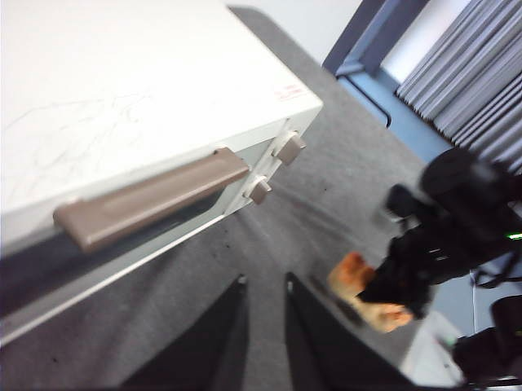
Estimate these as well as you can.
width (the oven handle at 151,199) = 1.1 in
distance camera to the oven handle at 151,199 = 8.8 in
